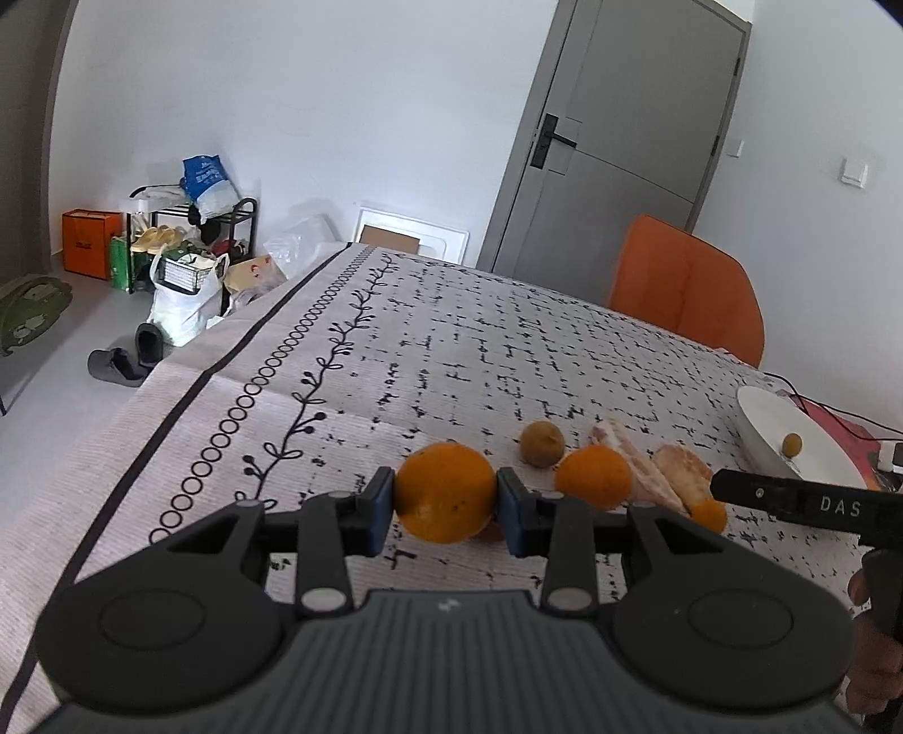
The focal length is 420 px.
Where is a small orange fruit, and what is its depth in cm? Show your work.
Location: (446, 483)
Edges: (445, 443), (445, 543)
Apparent size = 543 − 443 = 100 px
Physical size ≈ 3.2 cm
Distance = focal length × physical size / apparent size = 420 × 3.2 / 100 = 13.4 cm
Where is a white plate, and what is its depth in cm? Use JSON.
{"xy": [766, 416], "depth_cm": 36.5}
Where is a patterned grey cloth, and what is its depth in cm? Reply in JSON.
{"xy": [377, 358], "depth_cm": 28.8}
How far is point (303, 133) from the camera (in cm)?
146.9
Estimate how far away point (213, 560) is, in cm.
6.3
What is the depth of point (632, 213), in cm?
158.1
